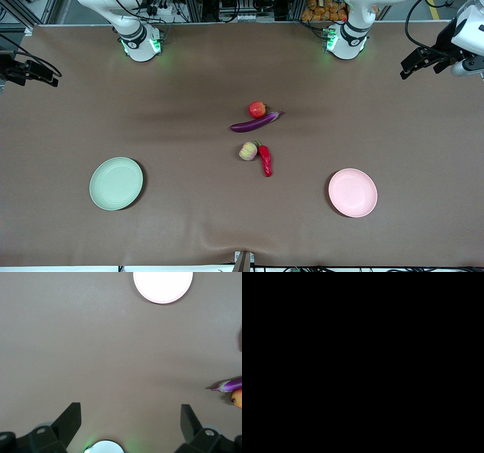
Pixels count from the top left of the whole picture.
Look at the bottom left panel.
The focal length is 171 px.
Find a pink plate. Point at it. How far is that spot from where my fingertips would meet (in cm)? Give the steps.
Where the fingertips would meet: at (131, 414), depth ≈ 16.4 cm
Pink plate: at (163, 273), depth ≈ 58.1 cm
Ahead = object depth − fingertip depth = 58.1 − 16.4 = 41.7 cm
Right of the fingertips ≈ 8.5 cm
Down from the fingertips ≈ -32.7 cm
Total distance = √(ahead² + right² + down²) = √(41.7² + 8.5² + (-32.7)²) = 53.7 cm
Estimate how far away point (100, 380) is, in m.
0.65
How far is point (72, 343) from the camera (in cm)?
63.1
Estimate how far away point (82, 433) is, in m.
0.69
